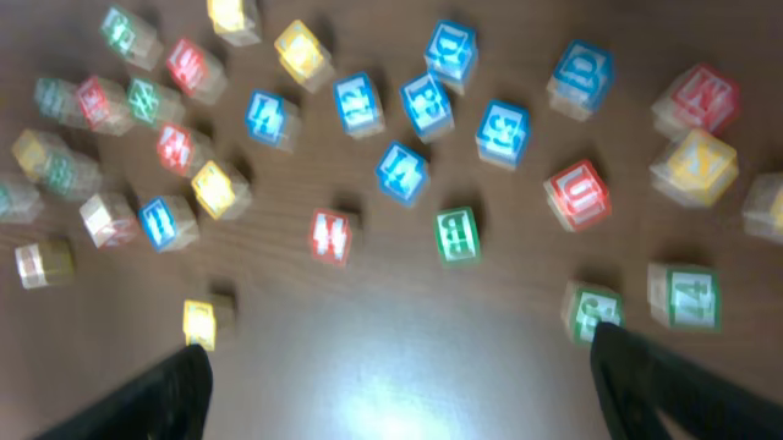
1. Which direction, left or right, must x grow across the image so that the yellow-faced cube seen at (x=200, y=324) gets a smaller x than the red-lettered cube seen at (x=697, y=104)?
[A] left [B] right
[B]
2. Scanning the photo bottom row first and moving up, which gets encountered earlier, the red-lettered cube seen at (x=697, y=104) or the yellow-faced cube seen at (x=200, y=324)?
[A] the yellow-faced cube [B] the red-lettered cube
[A]
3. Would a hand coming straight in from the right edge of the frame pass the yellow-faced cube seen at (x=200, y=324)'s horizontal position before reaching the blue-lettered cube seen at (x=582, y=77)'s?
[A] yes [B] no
[B]
